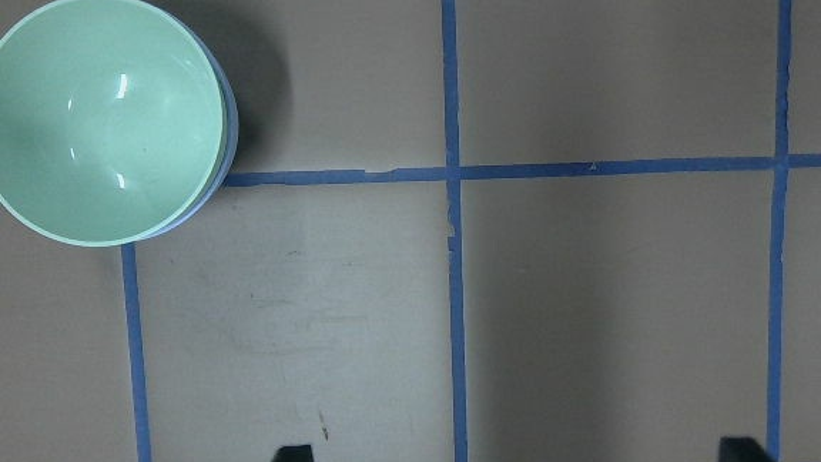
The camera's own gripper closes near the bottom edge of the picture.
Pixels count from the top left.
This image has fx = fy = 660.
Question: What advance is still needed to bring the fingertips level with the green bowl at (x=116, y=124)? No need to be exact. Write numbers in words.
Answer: Thirty-two centimetres

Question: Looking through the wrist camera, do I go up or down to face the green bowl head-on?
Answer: Up

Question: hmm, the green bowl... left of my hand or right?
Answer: Left

